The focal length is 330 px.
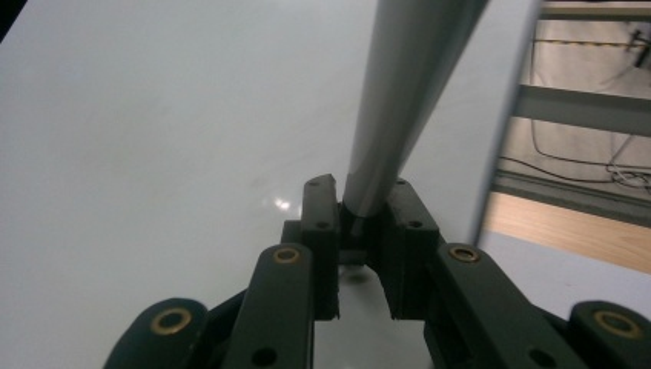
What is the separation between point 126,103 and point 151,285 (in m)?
0.110

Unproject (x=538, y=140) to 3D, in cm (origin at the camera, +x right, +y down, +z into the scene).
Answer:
(112.9, -23.0, 175.5)

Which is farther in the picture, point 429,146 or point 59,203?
point 59,203

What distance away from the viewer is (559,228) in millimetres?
335

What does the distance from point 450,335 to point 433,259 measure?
1.6 cm

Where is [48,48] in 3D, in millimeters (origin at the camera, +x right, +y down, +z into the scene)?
(-208, -102, 249)

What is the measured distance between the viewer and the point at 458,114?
12.1 centimetres

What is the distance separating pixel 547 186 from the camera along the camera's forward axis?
1481 millimetres

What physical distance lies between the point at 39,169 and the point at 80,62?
0.078 m

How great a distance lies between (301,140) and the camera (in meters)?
0.142

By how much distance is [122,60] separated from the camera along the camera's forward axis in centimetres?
20.9

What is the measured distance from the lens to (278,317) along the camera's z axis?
0.054 m

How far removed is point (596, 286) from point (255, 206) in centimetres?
26.9

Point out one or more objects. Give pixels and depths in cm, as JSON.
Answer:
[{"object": "whiteboard", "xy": [152, 116], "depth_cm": 18.2}]

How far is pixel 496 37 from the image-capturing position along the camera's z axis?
0.125 metres

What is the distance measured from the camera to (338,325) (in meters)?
0.113

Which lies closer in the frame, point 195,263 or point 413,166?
point 413,166
